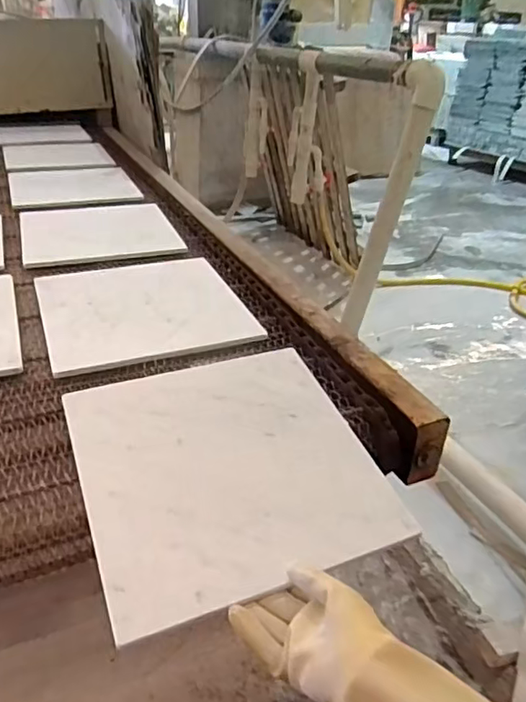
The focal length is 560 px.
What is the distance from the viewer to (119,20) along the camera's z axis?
161.6 centimetres

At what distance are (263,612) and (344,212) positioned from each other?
2191mm

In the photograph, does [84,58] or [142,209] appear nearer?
[142,209]

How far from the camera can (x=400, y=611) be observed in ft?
4.058

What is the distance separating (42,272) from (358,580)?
3.202 feet

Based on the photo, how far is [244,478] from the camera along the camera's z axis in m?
0.578

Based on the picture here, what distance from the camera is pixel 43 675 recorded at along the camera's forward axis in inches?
43.33

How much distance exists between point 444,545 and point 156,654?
2.495 feet

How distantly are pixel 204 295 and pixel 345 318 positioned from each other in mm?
1125

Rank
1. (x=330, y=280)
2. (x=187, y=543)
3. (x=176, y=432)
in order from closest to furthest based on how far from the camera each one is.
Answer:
1. (x=187, y=543)
2. (x=176, y=432)
3. (x=330, y=280)

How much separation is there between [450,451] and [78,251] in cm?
107.3

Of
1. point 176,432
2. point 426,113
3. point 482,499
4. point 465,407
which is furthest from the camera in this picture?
point 465,407

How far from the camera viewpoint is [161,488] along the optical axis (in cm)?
55.8

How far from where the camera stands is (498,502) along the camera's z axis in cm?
137.0

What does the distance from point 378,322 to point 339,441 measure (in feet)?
6.450

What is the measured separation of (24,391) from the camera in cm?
69.2

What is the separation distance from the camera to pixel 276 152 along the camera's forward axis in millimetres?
2750

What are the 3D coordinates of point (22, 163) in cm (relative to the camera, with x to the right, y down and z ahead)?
(-67.6, -52.8, 156.4)

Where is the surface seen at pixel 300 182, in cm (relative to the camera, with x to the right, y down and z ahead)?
(16.4, -72.9, 240.9)

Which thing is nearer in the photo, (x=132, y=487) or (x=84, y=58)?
(x=132, y=487)

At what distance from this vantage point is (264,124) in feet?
8.611

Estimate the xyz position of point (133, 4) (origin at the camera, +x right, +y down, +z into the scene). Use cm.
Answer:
(-33.5, -89.7, 144.2)

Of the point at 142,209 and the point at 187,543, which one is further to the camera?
the point at 142,209
